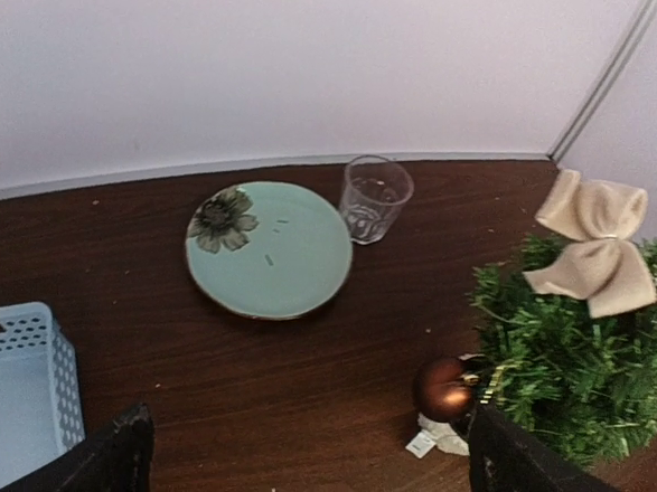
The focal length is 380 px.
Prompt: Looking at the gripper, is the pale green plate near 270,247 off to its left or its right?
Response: I'd say left.

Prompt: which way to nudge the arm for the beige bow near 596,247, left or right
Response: Easy: right.

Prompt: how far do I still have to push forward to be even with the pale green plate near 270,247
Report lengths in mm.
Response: I'd say 342 mm.

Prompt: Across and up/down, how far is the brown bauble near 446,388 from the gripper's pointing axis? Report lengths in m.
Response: You'd move 0.089 m right and 0.098 m down.

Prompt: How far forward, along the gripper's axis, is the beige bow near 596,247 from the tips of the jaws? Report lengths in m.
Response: About 0.102 m along the axis.

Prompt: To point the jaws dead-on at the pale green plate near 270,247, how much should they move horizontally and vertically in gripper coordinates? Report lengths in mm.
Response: You'd move 50 mm left and 113 mm down.

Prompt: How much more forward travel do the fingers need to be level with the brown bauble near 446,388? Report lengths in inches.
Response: Approximately 3.9 in.

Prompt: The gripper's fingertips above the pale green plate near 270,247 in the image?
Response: No.

